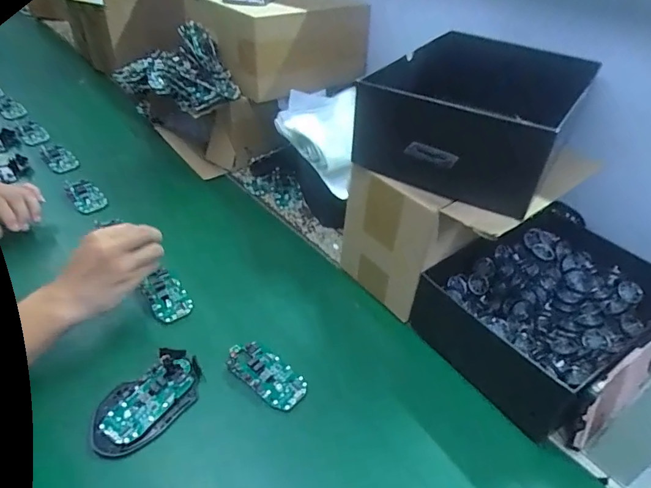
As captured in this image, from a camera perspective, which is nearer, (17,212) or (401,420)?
(401,420)

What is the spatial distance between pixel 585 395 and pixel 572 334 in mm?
109

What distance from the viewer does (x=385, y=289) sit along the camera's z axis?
1.753 feet

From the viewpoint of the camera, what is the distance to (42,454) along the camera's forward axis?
47.3 cm

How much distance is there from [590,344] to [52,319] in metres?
0.548

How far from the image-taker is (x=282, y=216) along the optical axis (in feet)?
2.235

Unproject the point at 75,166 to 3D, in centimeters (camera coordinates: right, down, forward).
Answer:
(-42.0, -13.1, 74.8)

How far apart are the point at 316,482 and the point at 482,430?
0.185 meters

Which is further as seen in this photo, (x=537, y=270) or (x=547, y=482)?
(x=537, y=270)

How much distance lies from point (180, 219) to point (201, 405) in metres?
0.296

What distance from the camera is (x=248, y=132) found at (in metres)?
0.740

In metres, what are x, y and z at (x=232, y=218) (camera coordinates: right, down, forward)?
(-0.139, -0.039, 0.667)

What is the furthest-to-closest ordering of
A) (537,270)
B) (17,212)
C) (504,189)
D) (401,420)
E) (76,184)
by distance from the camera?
1. (76,184)
2. (17,212)
3. (537,270)
4. (401,420)
5. (504,189)

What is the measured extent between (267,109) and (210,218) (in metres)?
0.198

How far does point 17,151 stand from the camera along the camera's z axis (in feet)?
2.562

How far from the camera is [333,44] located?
0.704 meters

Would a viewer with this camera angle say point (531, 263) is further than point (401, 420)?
Yes

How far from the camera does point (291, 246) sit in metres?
0.636

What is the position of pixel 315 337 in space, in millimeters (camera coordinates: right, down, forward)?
(-12, 113, 538)

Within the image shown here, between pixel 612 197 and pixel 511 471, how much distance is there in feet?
1.624

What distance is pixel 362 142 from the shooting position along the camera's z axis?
48.6 cm

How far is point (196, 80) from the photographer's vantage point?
0.649 m

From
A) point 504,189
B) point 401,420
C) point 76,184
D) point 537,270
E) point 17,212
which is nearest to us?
point 504,189
